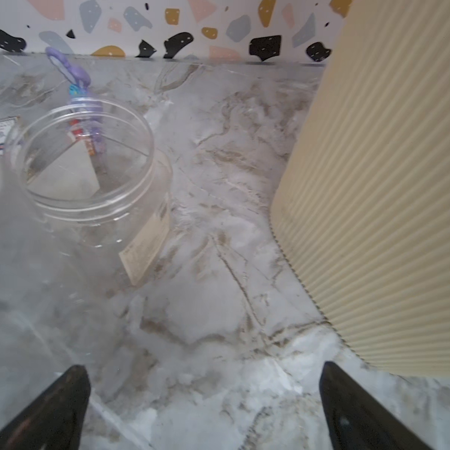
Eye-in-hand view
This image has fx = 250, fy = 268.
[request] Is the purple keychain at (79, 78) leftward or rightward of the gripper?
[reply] Left.
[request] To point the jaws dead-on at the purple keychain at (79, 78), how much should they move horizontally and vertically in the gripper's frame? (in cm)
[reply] Left 11.0 centimeters; up 10.2 centimeters.
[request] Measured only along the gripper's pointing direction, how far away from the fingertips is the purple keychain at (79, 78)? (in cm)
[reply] 19.4 centimeters.
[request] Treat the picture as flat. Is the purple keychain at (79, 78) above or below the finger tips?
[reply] Above.
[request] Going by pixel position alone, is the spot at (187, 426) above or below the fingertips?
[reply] Below.
